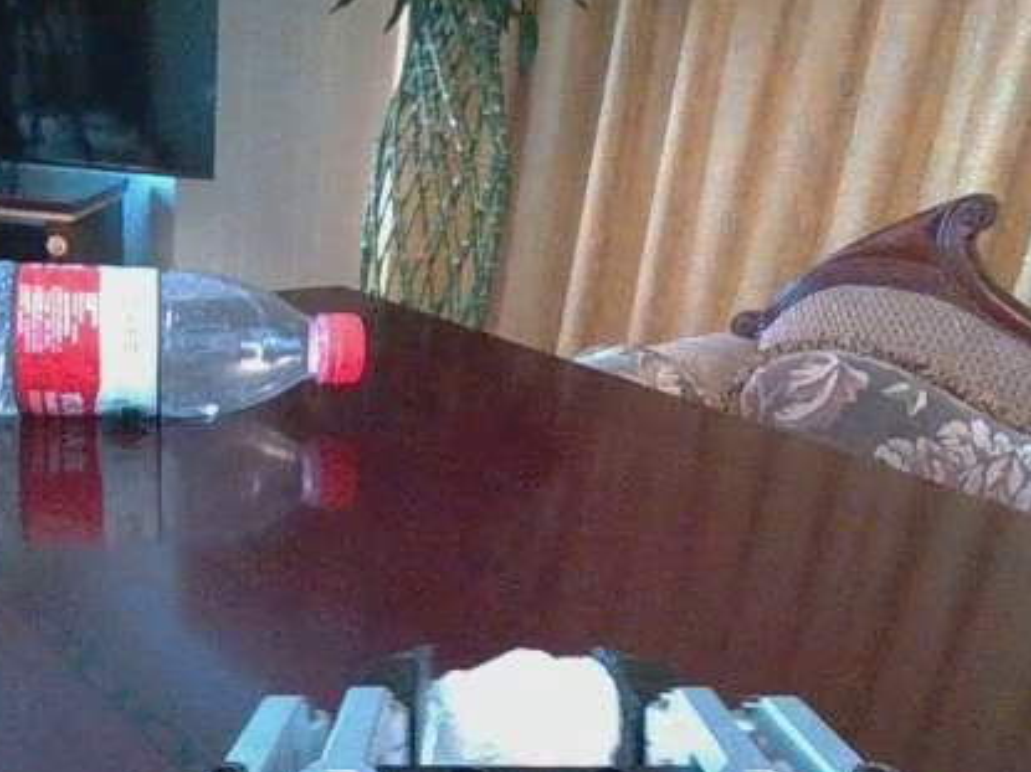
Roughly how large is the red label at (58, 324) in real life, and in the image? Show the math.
Real size ≈ 6.0 cm
Edges: (58, 266), (58, 413)
Apparent size = 413 − 266 = 147 px
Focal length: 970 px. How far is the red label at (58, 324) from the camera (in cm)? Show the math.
Depth = focal length × real size / apparent size = 970 × 6.0 / 147 = 39.6 cm
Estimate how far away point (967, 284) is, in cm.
149.0
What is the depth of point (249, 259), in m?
2.72
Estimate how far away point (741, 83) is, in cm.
220.7
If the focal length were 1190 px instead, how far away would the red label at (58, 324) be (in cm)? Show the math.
Depth = focal length × real size / apparent size = 1190 × 6.0 / 147 = 48.6 cm
